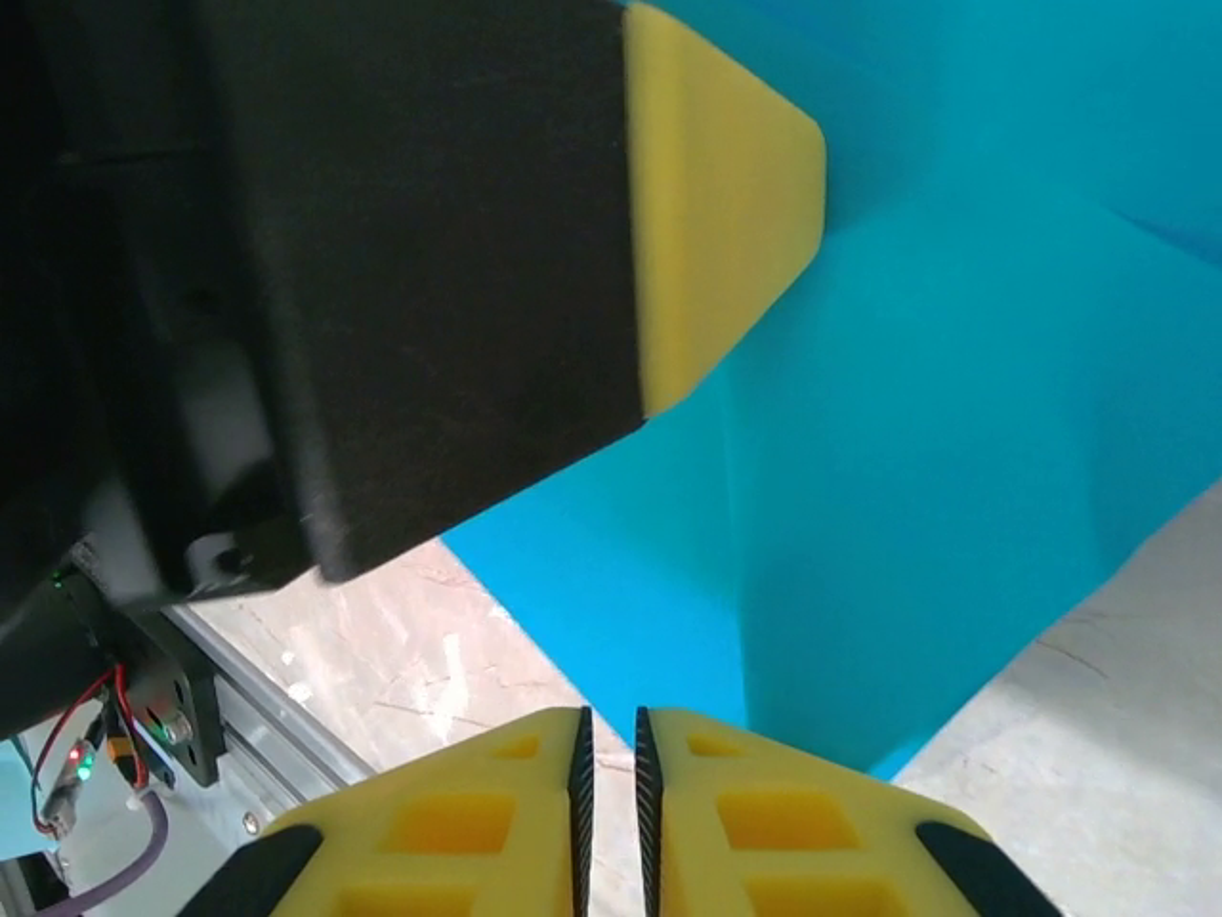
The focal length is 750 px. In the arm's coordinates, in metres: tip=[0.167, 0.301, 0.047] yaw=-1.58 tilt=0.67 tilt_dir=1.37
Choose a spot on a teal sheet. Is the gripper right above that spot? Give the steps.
Teal sheet: at (974, 405)
Spot straight below the gripper: (757, 616)
Error right in the image ≈ 0.028 m
Error up in the image ≈ 0.039 m
Image right, in the arm's axes = (cos(yaw), sin(yaw)) = (cos(-1.58), sin(-1.58)) = (-0.009, -1.000)
Image up, in the arm's axes = (-sin(yaw), cos(yaw)) = (1.000, -0.009)
Move = error right * image right + error up * image up = 0.028 * (-0.009, -1.000) + 0.039 * (1.000, -0.009) = (0.039, -0.028) m
Target = tip + move = (0.167, 0.301) + (0.039, -0.028) = (0.206, 0.273) m
Length of the move = sqrt(0.039^2 + (-0.028)^2) = 0.048 m
Lined up (within 0.02 m)? 0.048 >= 0.02, so no
